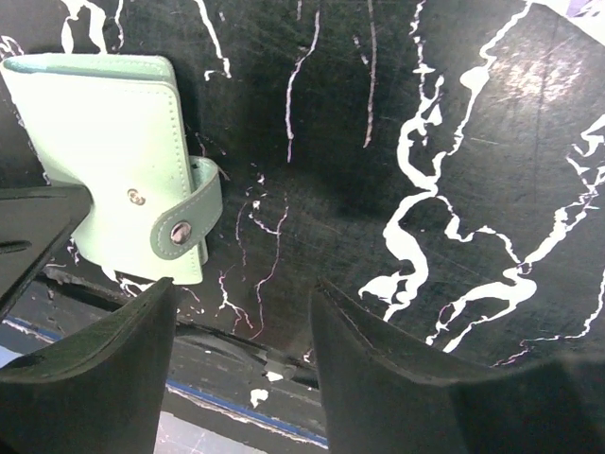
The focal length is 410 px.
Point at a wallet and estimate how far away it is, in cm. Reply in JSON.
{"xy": [96, 101], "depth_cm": 15.8}
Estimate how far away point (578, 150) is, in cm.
12.6
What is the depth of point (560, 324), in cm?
17.0
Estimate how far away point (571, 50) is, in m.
0.111
